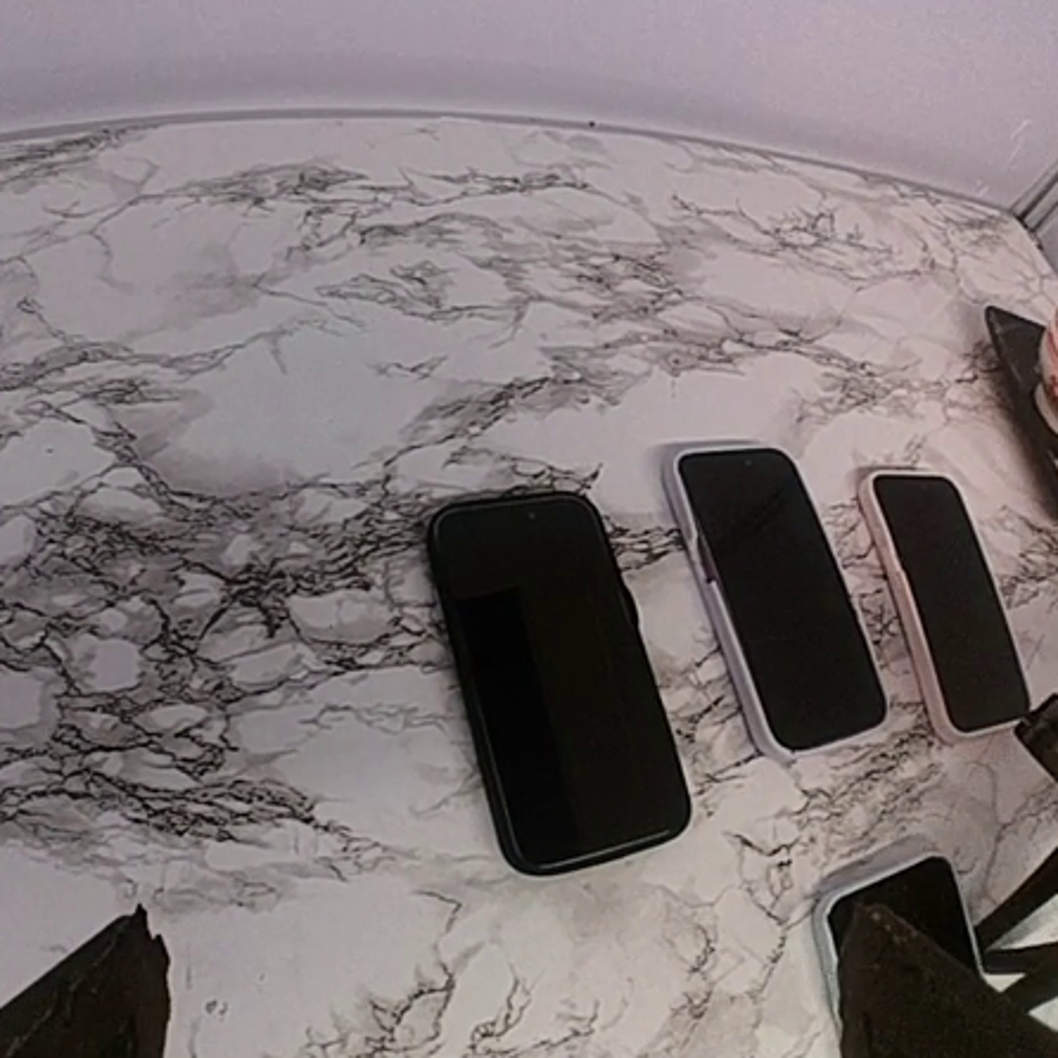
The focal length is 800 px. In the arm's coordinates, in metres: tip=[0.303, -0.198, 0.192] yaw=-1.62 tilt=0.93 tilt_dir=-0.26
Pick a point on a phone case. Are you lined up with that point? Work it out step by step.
Phone case: at (677, 454)
Spot straight below the gripper: (368, 946)
Error right in the picture: about 0.134 m
Error up in the picture: about 0.213 m
Picture right, in the arm's axes = (cos(yaw), sin(yaw)) = (cos(-1.62), sin(-1.62)) = (-0.049, -0.999)
Picture up, in the arm's axes = (-sin(yaw), cos(yaw)) = (0.999, -0.049)
Move = error right * picture right + error up * picture up = 0.134 * (-0.049, -0.999) + 0.213 * (0.999, -0.049) = (0.206, -0.144) m
New position = tip + move = (0.303, -0.198) + (0.206, -0.144) = (0.509, -0.342) m
Length of the move = sqrt(0.206^2 + (-0.144)^2) = 0.251 m
Lined up (within 0.02 m)? 0.251 >= 0.02, so no
